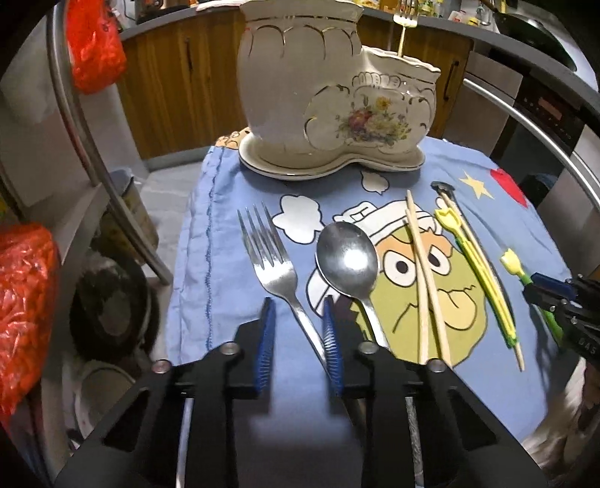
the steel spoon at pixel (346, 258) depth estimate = 14.6 centimetres.
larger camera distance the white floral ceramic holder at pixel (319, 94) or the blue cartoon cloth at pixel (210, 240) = The blue cartoon cloth.
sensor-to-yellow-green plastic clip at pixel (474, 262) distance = 14.9 centimetres.
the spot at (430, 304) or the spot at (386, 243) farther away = The spot at (386, 243).
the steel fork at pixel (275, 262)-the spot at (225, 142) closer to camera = The steel fork at pixel (275, 262).
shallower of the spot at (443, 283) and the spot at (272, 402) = The spot at (272, 402).
